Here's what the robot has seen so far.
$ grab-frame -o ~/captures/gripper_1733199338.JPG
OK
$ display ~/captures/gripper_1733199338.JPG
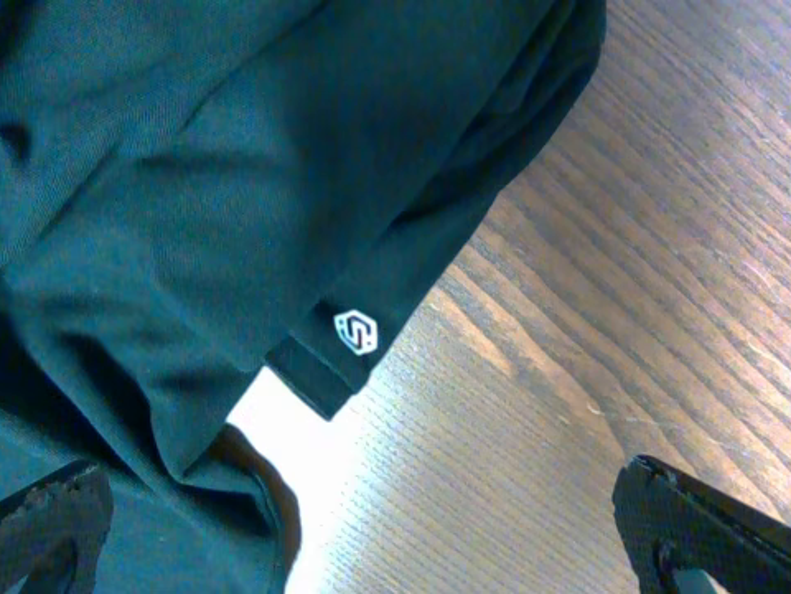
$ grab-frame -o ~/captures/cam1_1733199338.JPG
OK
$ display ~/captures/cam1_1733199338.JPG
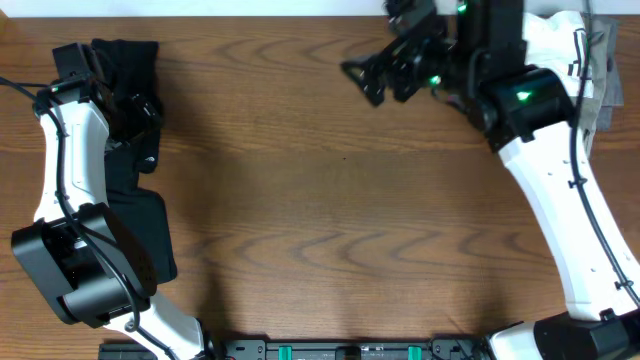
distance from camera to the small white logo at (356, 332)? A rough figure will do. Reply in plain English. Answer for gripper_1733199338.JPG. From the look of it, the small white logo at (356, 332) is 20 cm from the camera.
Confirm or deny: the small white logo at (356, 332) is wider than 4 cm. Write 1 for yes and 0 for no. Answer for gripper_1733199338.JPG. 0
